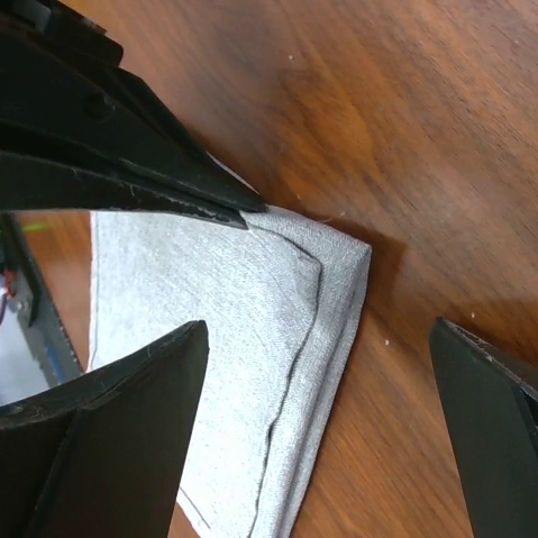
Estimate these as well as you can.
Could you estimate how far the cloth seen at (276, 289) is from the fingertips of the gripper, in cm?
5.8 cm.
